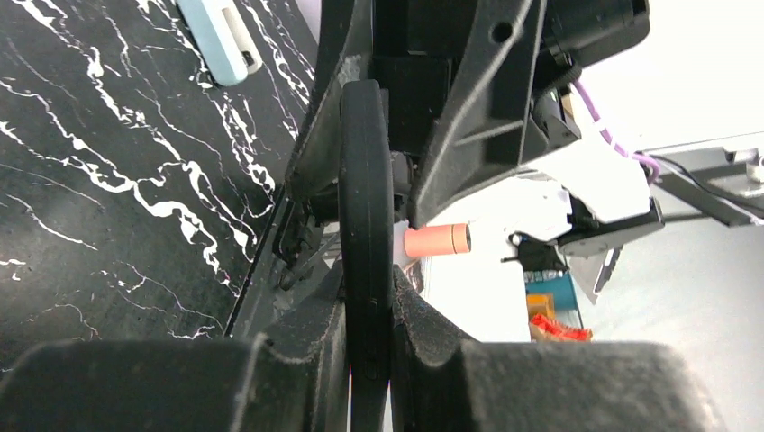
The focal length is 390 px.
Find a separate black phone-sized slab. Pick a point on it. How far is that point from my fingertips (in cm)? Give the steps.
Where the fingertips would meet: pixel (368, 266), depth ~ 14.9 cm
Separate black phone-sized slab: pixel (365, 162), depth ~ 8.5 cm
Forward = object depth - fingertip depth = 8.5 - 14.9 = -6.4 cm
Right of the fingertips ~ 0.0 cm
Down from the fingertips ~ -3.0 cm
Straight-line distance = sqrt(forward**2 + right**2 + down**2) = sqrt((-6.4)**2 + 0.0**2 + (-3.0)**2) = 7.1 cm
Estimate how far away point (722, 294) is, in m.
2.440
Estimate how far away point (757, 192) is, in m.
0.648
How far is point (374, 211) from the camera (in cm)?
8.4
